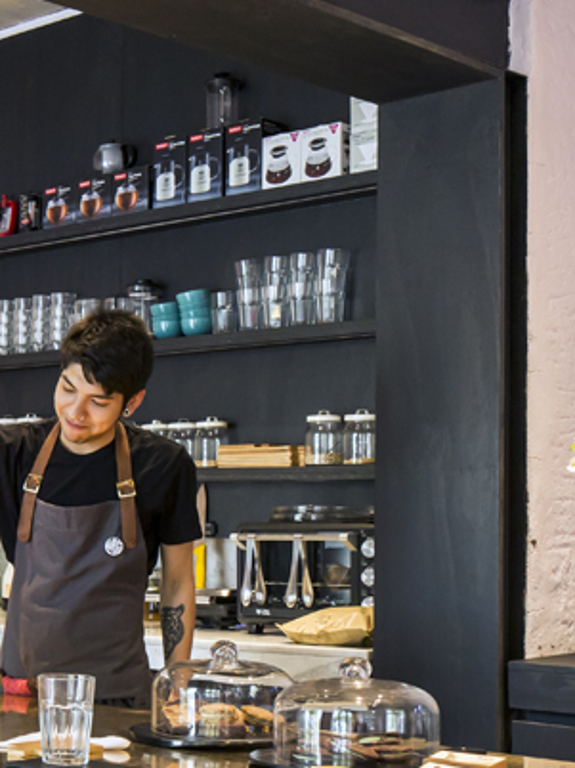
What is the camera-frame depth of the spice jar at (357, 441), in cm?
446.5
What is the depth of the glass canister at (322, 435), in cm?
454.7
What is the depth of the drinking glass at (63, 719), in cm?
205.5
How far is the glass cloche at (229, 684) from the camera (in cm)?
227.9
